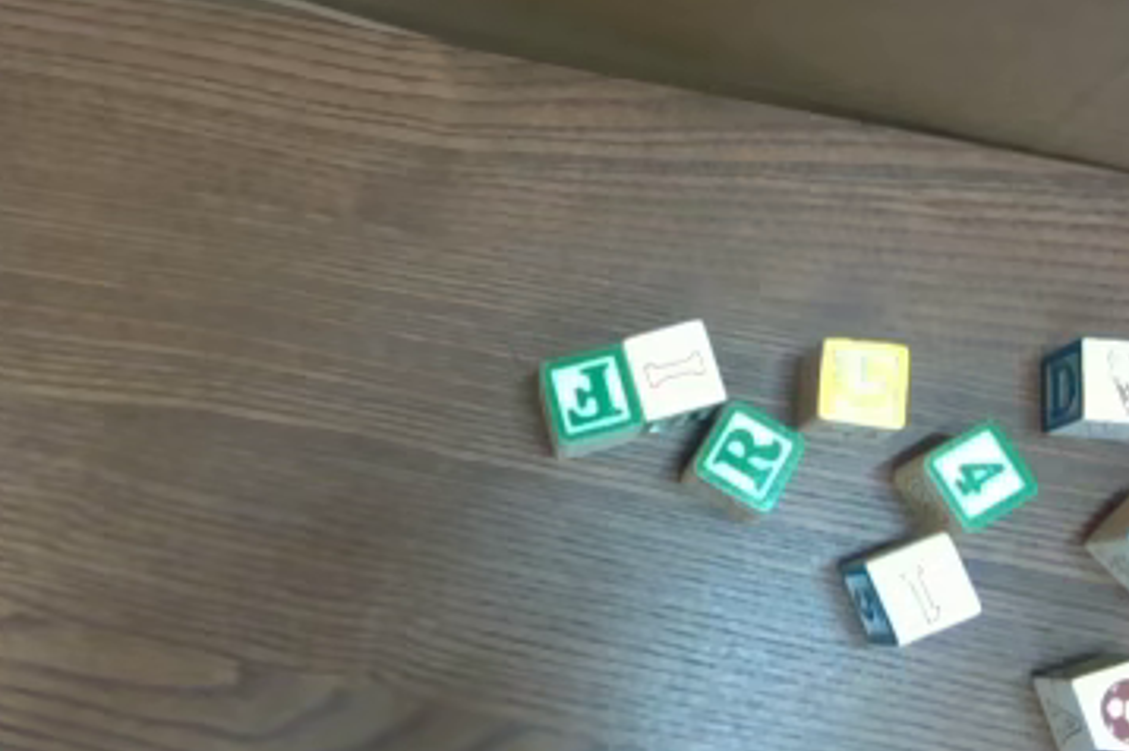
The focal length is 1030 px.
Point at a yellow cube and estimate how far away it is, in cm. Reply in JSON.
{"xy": [856, 370], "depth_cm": 35.6}
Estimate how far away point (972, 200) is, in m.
0.401
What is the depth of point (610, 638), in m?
0.370
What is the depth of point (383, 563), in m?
0.377
